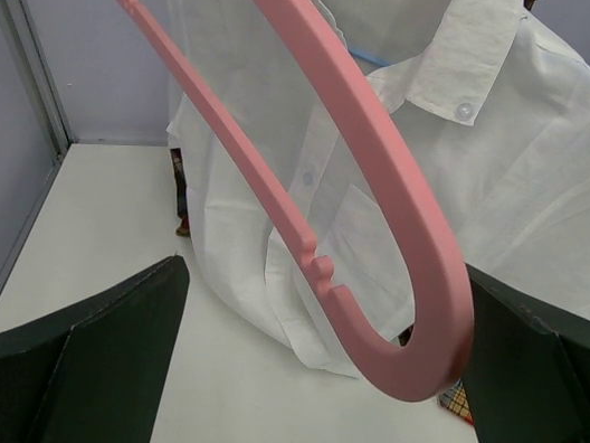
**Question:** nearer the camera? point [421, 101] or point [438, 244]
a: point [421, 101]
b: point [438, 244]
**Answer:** b

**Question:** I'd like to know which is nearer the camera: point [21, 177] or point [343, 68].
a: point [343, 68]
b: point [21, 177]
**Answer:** a

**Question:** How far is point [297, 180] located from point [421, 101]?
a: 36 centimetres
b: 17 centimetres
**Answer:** b

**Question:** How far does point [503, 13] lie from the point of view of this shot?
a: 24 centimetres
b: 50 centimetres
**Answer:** a

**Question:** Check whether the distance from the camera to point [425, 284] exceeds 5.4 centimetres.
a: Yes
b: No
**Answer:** a

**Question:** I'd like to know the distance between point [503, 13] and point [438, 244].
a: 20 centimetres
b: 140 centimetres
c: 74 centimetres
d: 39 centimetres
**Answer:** a

